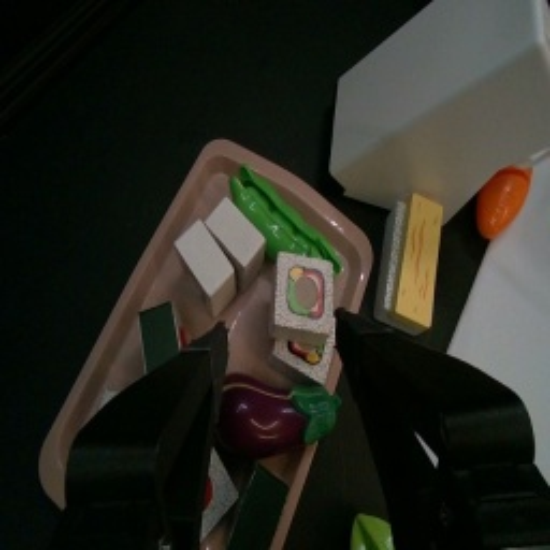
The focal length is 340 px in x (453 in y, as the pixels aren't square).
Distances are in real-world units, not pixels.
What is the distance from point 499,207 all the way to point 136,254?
32.1cm

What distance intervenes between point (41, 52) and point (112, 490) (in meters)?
0.352

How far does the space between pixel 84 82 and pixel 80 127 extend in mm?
39

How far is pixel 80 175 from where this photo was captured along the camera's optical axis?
11.20 inches

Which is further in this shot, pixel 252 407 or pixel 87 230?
pixel 87 230

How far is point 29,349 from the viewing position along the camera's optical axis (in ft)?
0.795

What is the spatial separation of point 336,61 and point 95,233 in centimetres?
27.1

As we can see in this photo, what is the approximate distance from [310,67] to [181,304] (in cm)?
23.0

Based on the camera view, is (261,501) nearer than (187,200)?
Yes

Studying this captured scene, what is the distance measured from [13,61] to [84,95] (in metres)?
0.061

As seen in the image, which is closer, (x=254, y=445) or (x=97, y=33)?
(x=254, y=445)

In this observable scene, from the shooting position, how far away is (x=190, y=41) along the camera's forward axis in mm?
339

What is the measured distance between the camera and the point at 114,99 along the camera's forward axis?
1.017 ft

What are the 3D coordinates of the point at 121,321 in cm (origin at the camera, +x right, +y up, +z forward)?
(-11.0, -2.3, 23.9)

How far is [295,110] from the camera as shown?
335 mm

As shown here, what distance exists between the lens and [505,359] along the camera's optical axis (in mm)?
299

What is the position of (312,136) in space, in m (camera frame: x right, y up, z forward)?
(0.036, 0.104, 0.329)

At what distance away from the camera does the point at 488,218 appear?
0.310 m

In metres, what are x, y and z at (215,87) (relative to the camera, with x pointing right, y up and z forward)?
(-0.059, 0.140, 0.329)

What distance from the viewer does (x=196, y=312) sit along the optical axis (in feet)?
0.853

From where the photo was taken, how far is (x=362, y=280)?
277 mm
